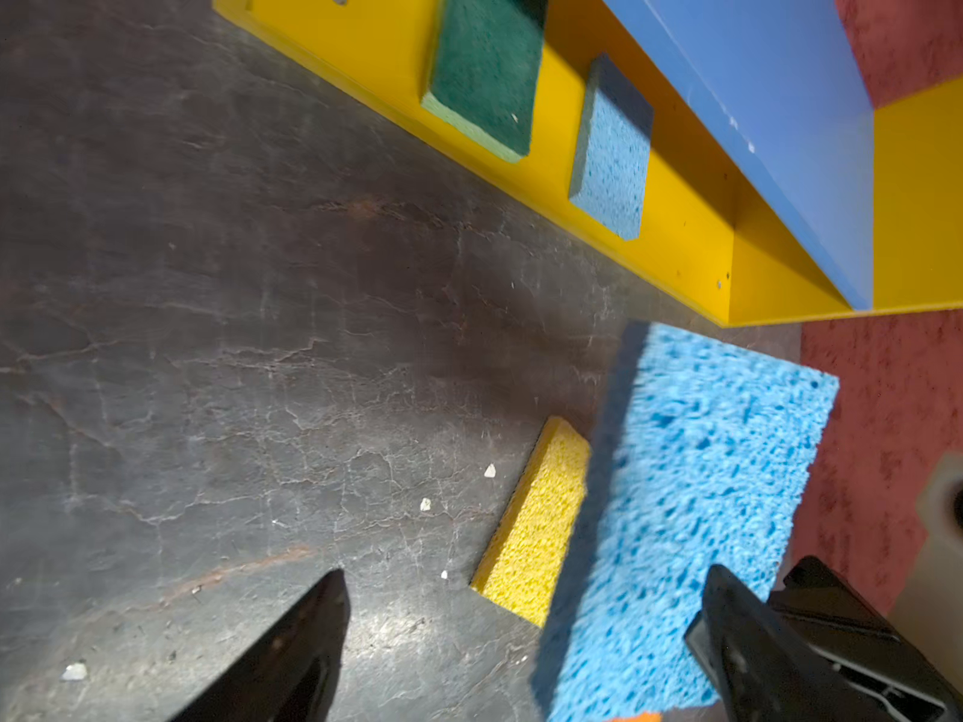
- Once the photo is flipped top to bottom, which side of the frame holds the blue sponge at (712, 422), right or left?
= right
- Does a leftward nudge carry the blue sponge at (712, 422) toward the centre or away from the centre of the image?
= toward the centre
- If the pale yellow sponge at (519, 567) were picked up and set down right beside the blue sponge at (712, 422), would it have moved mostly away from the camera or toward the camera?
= toward the camera
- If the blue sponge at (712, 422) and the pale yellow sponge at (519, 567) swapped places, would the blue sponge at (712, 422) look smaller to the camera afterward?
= yes
